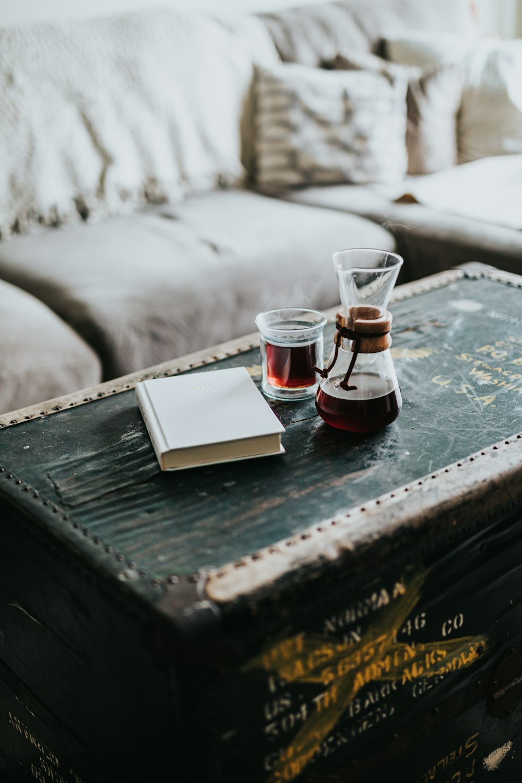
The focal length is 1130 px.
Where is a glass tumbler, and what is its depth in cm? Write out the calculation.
Position in the image: (290, 352)
Edges: (288, 399), (293, 307)
Size in pixels = √((293 − 288)² + (399 − 307)²) = 92 px
Real size ≈ 11.7 cm
Distance = focal length × real size / size in pixels = 1130 × 11.7 / 92 = 143.7 cm
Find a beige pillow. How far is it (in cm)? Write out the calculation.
Position in the image: (328, 126)
Edges: (256, 125), (404, 129)
Size in pixels = √((404 − 256)² + (129 − 125)²) = 148 px
Real size ≈ 35.8 cm
Distance = focal length × real size / size in pixels = 1130 × 35.8 / 148 = 273.3 cm
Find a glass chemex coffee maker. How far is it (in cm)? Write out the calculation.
Position in the image: (362, 344)
Edges: (356, 430), (368, 249)
Size in pixels = √((368 − 356)² + (430 − 249)²) = 181 px
Real size ≈ 21.4 cm
Distance = focal length × real size / size in pixels = 1130 × 21.4 / 181 = 133.6 cm
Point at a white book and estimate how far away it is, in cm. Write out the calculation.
Position in the image: (208, 419)
Edges: (141, 411), (283, 427)
Size in pixels = √((283 − 141)² + (427 − 411)²) = 143 px
Real size ≈ 16.7 cm
Distance = focal length × real size / size in pixels = 1130 × 16.7 / 143 = 132.0 cm
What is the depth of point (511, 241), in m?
2.262
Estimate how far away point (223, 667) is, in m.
1.076
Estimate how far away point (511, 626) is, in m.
1.353
